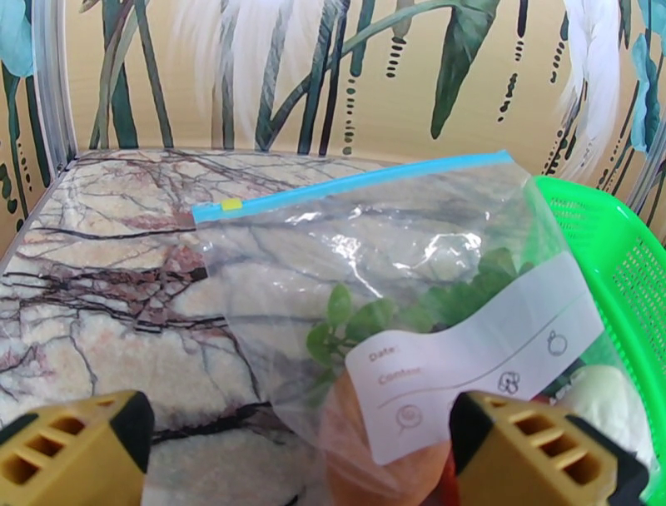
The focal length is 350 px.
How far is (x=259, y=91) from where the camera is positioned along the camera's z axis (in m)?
0.393

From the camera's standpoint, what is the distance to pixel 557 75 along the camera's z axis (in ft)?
1.206

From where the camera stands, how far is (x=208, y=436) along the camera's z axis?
17.5cm

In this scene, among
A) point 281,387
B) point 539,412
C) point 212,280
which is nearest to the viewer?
point 539,412

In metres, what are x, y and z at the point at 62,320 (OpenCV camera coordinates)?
(-0.202, 0.060, 0.225)

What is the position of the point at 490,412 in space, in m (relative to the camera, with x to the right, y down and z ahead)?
(0.046, 0.042, 0.072)

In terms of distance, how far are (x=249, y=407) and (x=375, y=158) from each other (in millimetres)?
363

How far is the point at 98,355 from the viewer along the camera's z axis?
208mm

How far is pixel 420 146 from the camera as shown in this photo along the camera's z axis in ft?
1.460

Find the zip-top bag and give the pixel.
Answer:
[400, 250]

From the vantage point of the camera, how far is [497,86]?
1.251ft

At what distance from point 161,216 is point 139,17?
0.256 m

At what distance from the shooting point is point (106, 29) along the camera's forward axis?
311 mm

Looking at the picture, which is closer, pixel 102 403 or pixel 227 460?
pixel 102 403

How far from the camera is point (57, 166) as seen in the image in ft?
1.211

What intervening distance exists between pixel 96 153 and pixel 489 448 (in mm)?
538

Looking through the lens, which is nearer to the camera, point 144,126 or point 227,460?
point 227,460

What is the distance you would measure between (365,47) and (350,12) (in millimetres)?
48
